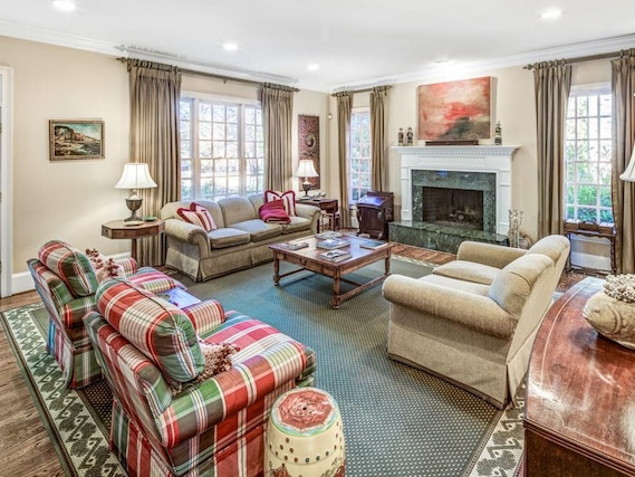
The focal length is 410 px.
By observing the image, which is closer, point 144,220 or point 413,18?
point 413,18

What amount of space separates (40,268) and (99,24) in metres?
2.78

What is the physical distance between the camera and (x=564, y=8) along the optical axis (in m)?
3.67

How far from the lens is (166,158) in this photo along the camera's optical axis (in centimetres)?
546

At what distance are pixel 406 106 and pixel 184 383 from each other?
6138 millimetres

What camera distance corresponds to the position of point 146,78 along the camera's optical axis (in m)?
5.18

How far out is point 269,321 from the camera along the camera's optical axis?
3.70m

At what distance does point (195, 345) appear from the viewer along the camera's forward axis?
1.61 meters

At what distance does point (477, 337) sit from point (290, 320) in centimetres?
175

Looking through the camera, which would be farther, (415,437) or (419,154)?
(419,154)

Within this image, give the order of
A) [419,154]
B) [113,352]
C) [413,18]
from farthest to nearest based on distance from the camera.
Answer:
[419,154] > [413,18] > [113,352]

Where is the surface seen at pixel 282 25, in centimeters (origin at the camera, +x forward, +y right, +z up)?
(419, -35, 217)

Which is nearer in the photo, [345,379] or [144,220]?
[345,379]

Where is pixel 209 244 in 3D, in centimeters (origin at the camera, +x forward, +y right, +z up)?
(487, -127, -7)

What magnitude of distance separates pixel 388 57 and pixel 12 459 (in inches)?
217

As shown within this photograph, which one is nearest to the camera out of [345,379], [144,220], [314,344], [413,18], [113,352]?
[113,352]

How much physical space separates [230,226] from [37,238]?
220 centimetres

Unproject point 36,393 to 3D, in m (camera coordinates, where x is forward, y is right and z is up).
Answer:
(2.63, -1.76, -0.97)

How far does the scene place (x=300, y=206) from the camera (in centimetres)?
637

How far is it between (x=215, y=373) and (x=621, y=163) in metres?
5.08

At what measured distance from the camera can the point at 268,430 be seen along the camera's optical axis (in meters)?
1.60

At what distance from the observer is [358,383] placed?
105 inches

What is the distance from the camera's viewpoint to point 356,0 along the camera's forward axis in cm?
354
